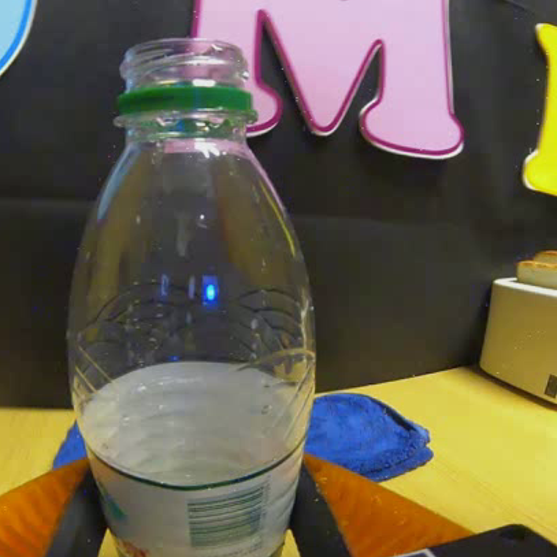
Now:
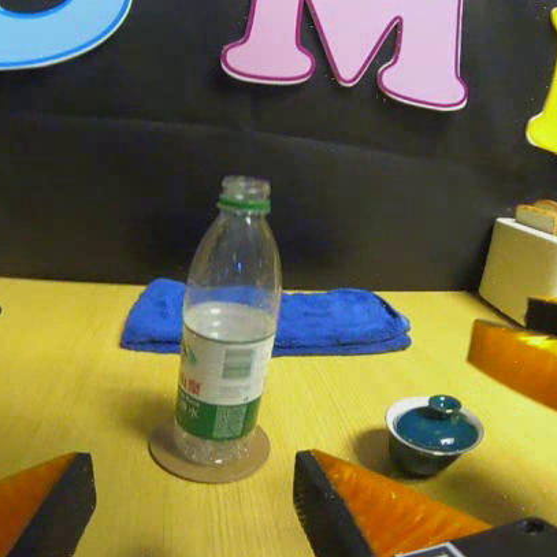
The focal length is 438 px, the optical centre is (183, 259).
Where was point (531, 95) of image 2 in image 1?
[525, 129]
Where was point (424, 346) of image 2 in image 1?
[451, 456]
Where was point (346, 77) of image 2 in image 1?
[322, 123]
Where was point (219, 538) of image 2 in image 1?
out of view
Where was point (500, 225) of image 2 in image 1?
[499, 287]
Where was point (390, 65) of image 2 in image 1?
[374, 104]
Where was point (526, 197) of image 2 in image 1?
[524, 251]
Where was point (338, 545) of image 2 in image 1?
on the gripper
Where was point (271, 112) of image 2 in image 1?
hidden
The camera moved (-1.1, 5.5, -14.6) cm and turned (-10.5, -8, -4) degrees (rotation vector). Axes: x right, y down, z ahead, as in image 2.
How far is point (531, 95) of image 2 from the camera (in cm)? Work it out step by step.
Same point in image 1: (525, 129)
Lens distortion: too large to triangulate
Depth ≈ 46.5 cm
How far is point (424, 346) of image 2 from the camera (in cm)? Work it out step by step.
Same point in image 1: (451, 456)
Lens distortion: too large to triangulate
Depth ≈ 48.1 cm
